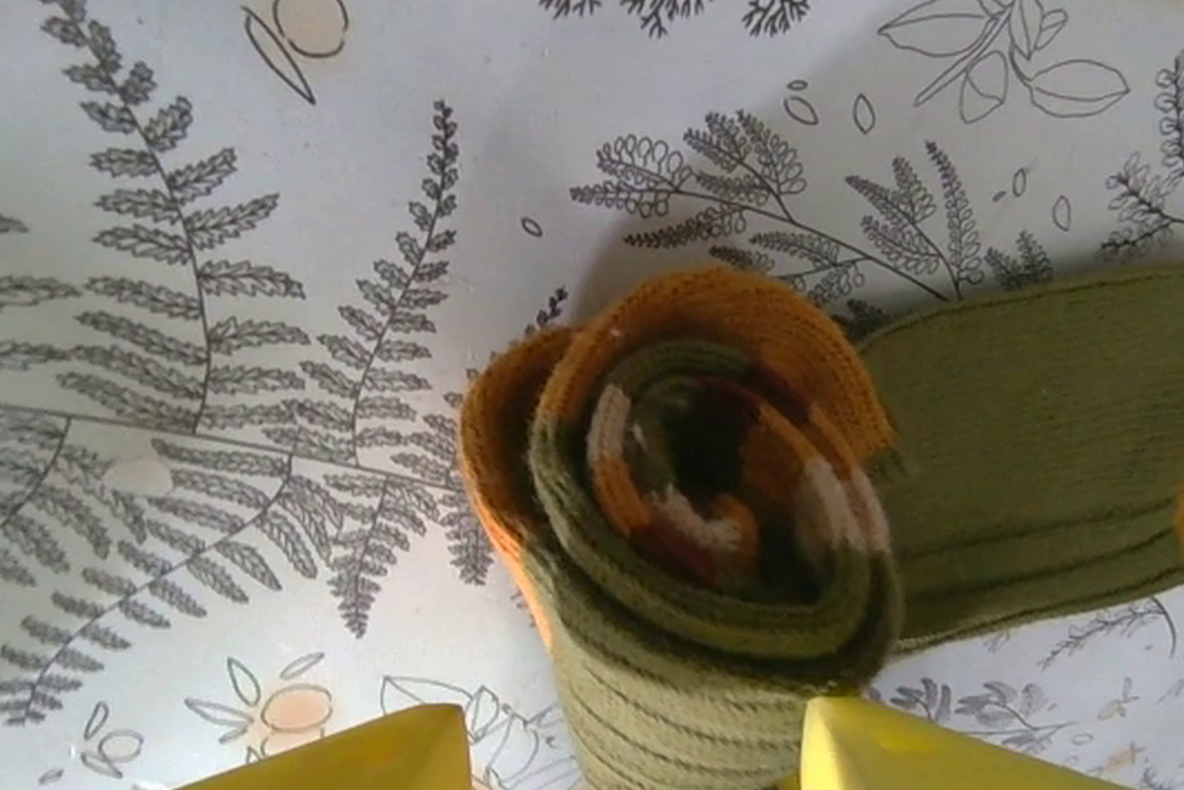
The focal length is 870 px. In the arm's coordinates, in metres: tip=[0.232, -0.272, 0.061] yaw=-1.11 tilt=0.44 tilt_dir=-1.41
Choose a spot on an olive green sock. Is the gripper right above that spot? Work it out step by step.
Olive green sock: at (704, 492)
Where the gripper would land: (608, 688)
Gap right in the image ≈ 0.020 m
Gap up in the image ≈ 0.013 m
Image right, in the arm's axes = (cos(yaw), sin(yaw)) = (cos(-1.11), sin(-1.11)) = (0.445, -0.896)
Image up, in the arm's axes = (-sin(yaw), cos(yaw)) = (0.896, 0.445)
Move = gap right × image right + gap up × image up = 0.020 × (0.445, -0.896) + 0.013 × (0.896, 0.445) = (0.021, -0.012) m
Goal = tip + move = (0.232, -0.272) + (0.021, -0.012) = (0.253, -0.284) m
Length of the move = √(0.021² + (-0.012)²) = 0.024 m
Lined up (within 0.02 m)? 0.024 ≥ 0.02, so no
